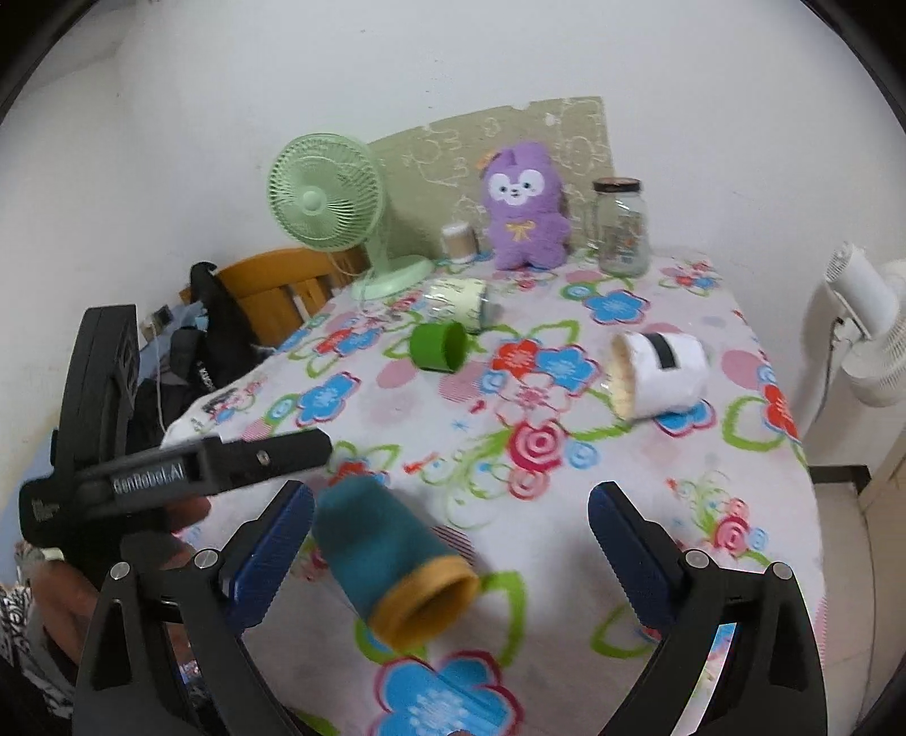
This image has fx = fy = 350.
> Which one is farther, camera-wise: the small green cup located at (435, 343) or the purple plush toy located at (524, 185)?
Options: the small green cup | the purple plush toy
the purple plush toy
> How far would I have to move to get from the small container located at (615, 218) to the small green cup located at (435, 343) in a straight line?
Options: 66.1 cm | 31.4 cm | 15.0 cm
31.4 cm
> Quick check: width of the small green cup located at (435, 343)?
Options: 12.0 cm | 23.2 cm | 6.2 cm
6.2 cm
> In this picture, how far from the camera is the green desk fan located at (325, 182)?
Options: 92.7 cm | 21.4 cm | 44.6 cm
44.6 cm
